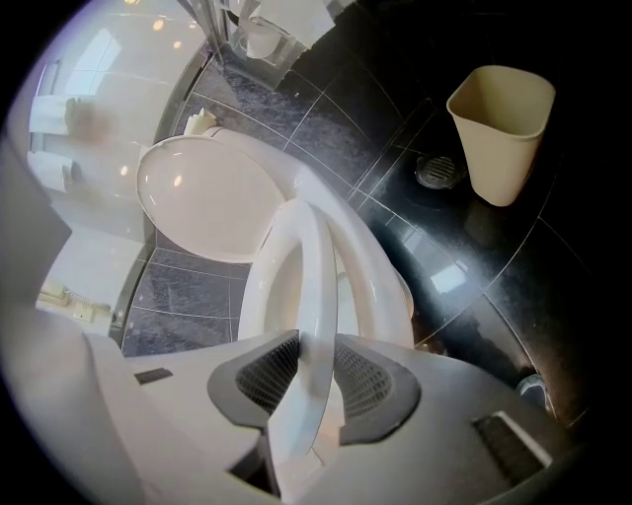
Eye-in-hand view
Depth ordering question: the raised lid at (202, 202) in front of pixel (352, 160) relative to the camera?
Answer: yes
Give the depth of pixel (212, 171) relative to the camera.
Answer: Pixel (212, 171) lies at roughly 29.6 cm from the camera.
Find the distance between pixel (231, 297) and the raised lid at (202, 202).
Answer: The segment joining pixel (231, 297) and the raised lid at (202, 202) has a length of 47.6 cm.
